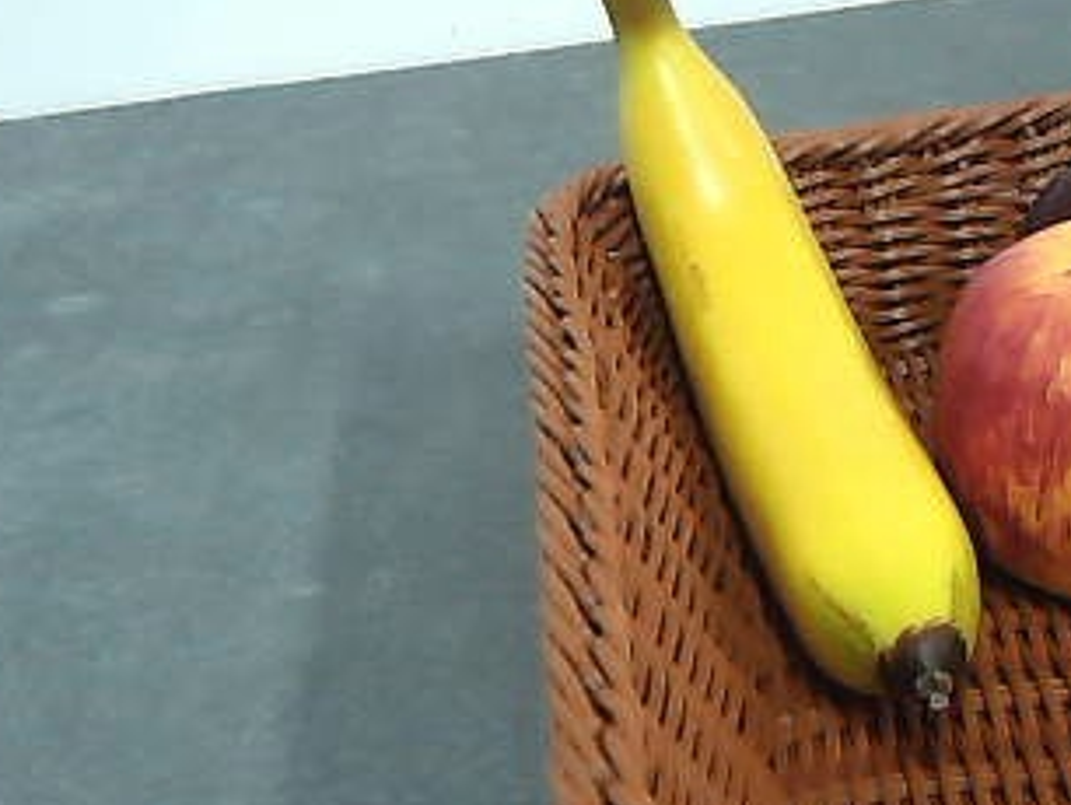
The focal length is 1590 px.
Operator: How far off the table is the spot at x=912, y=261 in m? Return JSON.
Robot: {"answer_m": 0.033}
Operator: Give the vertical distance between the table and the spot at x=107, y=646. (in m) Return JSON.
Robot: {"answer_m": 0.000}
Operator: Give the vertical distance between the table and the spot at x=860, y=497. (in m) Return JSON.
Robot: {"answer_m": 0.051}
